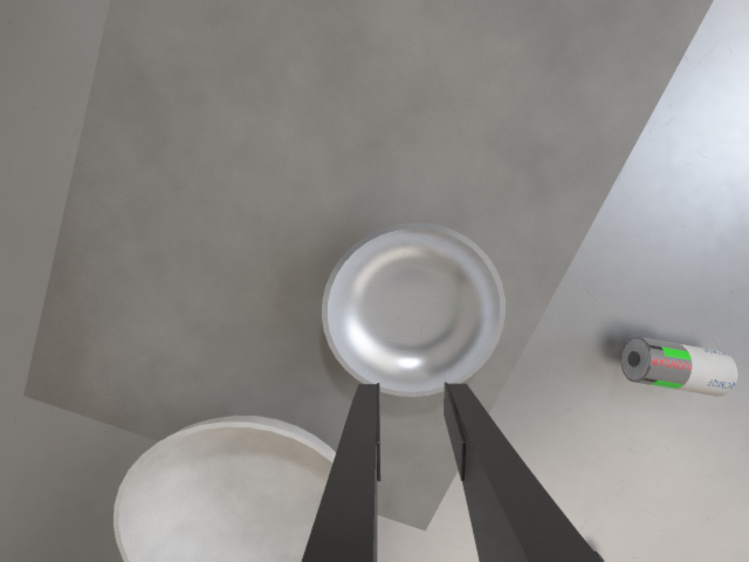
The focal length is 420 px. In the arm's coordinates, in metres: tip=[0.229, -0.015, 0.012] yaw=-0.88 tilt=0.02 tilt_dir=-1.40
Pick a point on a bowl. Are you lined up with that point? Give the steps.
Bowl: pixel (413, 309)
Going straight down, the gripper lands at: (396, 305)
Gap right in the picture ≈ 0.009 m
Gap up in the picture ≈ -0.003 m
Picture right, in the arm's axes = (cos(yaw), sin(yaw)) = (cos(-0.88), sin(-0.88)) = (0.637, -0.771)
Picture up, in the arm's axes = (-sin(yaw), cos(yaw)) = (0.771, 0.637)
Move = gap right × picture right + gap up × picture up = 0.009 × (0.637, -0.771) + (-0.003) × (0.771, 0.637) = (0.003, -0.009) m
New position = tip + move = (0.229, -0.015) + (0.003, -0.009) = (0.232, -0.024) m
Distance to move = √(0.003² + (-0.009)²) = 0.009 m
Lined up (within 0.02 m)? 0.009 < 0.02, so yes
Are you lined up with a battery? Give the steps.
Battery: pixel (679, 367)
Going straight down, the gripper lands at: (396, 305)
Gap right in the picture ≈ 0.152 m
Gap up in the picture ≈ -0.031 m
Picture right, in the arm's axes = (cos(yaw), sin(yaw)) = (cos(-0.88), sin(-0.88)) = (0.637, -0.771)
Picture up, in the arm's axes = (-sin(yaw), cos(yaw)) = (0.771, 0.637)
Move = gap right × picture right + gap up × picture up = 0.152 × (0.637, -0.771) + (-0.031) × (0.771, 0.637) = (0.073, -0.137) m
New position = tip + move = (0.229, -0.015) + (0.073, -0.137) = (0.302, -0.152) m
Distance to move = √(0.073² + (-0.137)²) = 0.155 m
Lined up (within 0.02 m)? 0.155 ≥ 0.02, so no
